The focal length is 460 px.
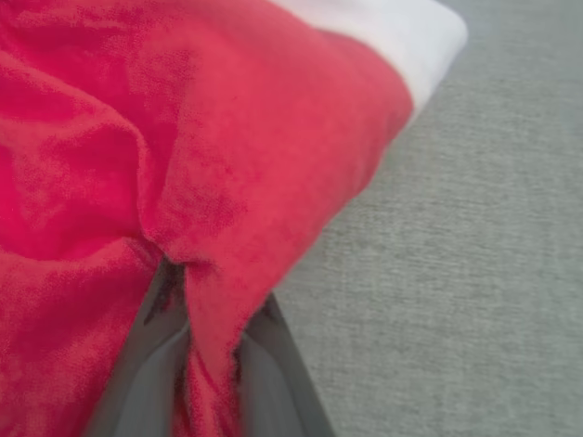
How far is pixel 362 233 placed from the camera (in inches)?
5.02

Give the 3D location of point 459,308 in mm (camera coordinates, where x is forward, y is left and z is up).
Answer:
(126, -41, -23)

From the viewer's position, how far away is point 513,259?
0.437ft

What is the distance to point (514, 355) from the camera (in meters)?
0.12

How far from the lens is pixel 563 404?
0.12m

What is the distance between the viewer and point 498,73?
0.16 metres

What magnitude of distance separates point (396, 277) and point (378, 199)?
22mm

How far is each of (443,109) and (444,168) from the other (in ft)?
0.07

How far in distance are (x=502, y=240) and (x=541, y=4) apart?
3.74 inches

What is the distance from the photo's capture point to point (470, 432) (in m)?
0.12

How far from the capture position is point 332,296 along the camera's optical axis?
0.396ft

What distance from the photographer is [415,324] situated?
0.401 ft

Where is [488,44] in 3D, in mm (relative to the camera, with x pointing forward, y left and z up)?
(161, -63, 57)

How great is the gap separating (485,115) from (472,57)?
0.87 inches

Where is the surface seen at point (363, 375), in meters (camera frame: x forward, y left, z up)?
(0.116, -0.017, -0.038)

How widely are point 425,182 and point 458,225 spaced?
15 millimetres

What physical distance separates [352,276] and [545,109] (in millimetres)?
84

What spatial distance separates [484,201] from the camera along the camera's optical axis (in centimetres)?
13.8
